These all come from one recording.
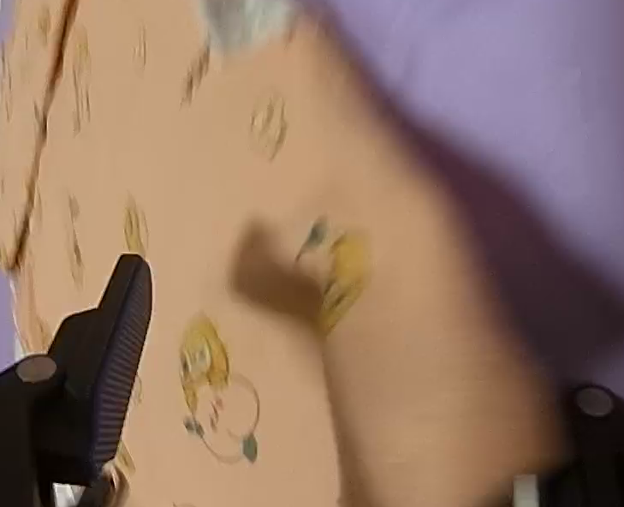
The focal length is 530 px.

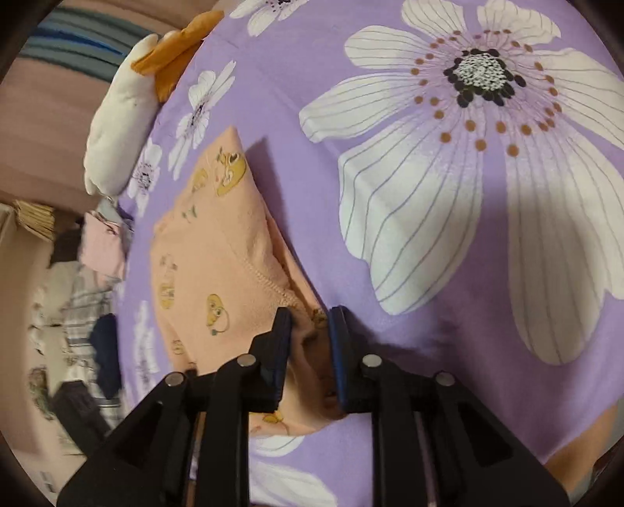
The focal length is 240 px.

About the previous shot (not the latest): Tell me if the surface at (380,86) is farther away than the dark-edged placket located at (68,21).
Nope.
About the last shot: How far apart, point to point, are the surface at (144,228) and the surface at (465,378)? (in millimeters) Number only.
613
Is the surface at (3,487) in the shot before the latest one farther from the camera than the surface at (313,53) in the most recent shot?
Nope.
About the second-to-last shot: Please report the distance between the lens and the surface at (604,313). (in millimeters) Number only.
89
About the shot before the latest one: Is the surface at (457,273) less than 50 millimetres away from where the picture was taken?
Nope.
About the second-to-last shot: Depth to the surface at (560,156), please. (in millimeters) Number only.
92
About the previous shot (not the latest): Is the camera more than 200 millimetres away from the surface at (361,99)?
Nope.
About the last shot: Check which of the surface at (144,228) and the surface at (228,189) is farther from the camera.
surface at (144,228)
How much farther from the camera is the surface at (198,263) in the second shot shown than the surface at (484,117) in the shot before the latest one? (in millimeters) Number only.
82
